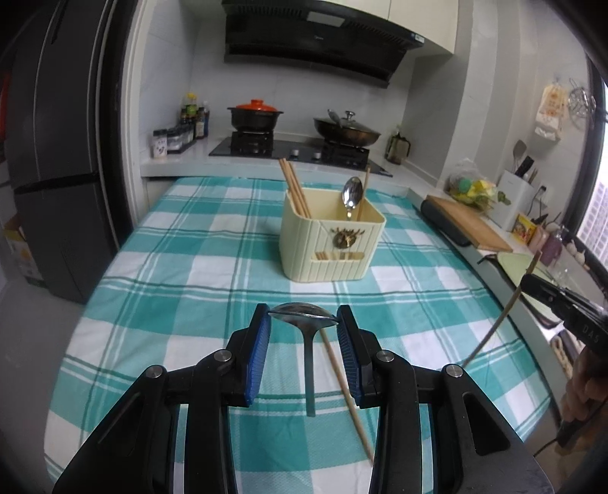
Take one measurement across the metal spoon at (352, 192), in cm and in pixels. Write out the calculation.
True span ≈ 6.9 cm
Edges: (345, 209), (359, 177)
Span in pixels = √((359 − 345)² + (209 − 177)²) = 35 px
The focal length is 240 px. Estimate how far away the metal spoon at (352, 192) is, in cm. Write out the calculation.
Depth = focal length × true span / span in pixels = 240 × 6.9 / 35 = 47.3 cm
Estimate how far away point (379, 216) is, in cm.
39.8
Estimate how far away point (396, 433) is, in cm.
4.4
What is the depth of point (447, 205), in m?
0.700
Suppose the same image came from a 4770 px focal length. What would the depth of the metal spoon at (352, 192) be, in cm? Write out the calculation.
Depth = focal length × true span / span in pixels = 4770 × 6.9 / 35 = 940.4 cm
